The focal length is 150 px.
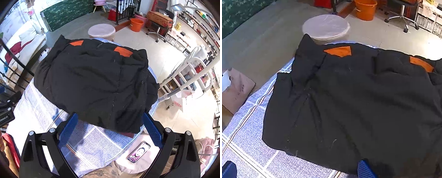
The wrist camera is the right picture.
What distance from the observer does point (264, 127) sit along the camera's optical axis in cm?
26.2

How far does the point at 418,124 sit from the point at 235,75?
112.1 centimetres

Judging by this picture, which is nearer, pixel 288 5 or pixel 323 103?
pixel 323 103

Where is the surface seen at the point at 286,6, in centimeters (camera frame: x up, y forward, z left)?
(139.6, 213.9, 65.0)

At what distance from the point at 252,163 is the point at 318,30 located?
863 millimetres

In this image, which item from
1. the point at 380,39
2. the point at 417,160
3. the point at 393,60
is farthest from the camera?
the point at 380,39

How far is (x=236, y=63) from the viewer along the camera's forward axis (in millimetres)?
1396

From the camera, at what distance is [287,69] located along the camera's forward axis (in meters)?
0.513

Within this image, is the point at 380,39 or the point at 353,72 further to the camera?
the point at 380,39

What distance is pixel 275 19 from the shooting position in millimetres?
1884

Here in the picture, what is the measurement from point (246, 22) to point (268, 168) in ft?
7.865

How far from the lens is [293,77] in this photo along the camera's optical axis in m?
0.300

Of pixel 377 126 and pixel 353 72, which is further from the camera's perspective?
pixel 353 72

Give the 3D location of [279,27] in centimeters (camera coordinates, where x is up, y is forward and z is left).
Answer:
(80.6, 173.0, 61.7)

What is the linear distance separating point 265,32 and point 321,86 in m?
1.770

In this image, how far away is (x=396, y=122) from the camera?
22.3 centimetres

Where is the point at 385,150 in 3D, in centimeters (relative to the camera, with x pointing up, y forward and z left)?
(-8.8, 20.8, -8.6)

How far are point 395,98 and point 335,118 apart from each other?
4.25 inches

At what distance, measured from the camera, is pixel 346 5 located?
76.78 inches

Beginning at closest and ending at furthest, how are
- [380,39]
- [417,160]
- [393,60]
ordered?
[417,160] → [393,60] → [380,39]

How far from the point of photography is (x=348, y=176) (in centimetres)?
31.4

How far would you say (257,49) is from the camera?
150.5 cm

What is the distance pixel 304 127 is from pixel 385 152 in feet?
0.448
